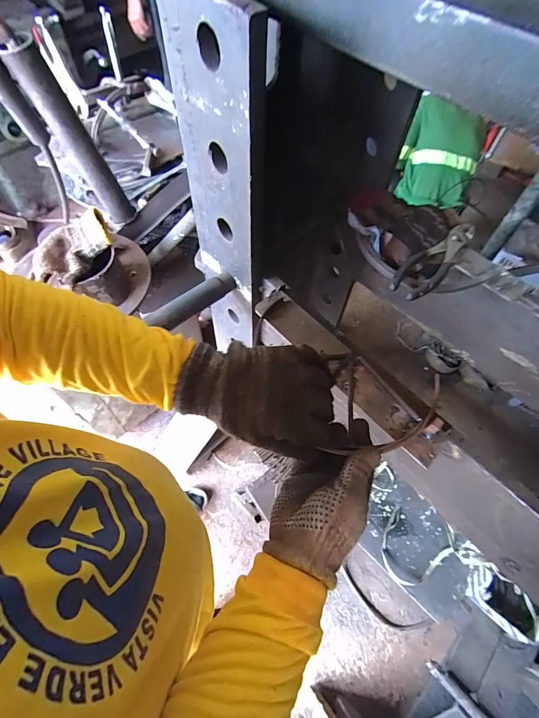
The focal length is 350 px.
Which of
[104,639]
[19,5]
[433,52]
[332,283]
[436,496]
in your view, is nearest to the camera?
[104,639]

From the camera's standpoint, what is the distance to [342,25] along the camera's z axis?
0.947 ft

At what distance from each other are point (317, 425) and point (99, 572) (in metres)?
0.196

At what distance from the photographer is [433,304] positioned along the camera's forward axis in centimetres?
61.3

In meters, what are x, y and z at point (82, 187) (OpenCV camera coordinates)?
(-0.419, -0.386, 0.791)

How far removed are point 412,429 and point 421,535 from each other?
628 millimetres

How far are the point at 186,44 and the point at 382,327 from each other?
1.484 m

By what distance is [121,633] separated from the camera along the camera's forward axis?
0.731 feet

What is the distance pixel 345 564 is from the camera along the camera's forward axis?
3.825ft

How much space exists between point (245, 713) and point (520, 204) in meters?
1.192

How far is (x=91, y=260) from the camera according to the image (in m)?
0.541

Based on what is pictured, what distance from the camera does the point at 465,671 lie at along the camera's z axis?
27.86 inches

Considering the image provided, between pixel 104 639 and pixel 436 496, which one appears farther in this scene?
pixel 436 496

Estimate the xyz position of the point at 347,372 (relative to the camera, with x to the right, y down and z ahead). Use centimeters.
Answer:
(9.3, 1.7, 41.3)

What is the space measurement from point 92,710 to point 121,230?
753 mm

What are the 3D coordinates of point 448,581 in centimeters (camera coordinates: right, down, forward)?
(41.2, 51.4, 79.2)

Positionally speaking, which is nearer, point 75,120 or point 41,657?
point 41,657

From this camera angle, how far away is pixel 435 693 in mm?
927

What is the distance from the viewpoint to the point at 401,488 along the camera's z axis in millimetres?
899

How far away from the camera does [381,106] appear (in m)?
0.509

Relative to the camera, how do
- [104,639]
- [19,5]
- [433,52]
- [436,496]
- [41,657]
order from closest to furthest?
1. [41,657]
2. [104,639]
3. [433,52]
4. [436,496]
5. [19,5]

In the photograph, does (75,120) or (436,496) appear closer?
(436,496)

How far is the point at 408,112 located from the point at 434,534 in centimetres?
87.7
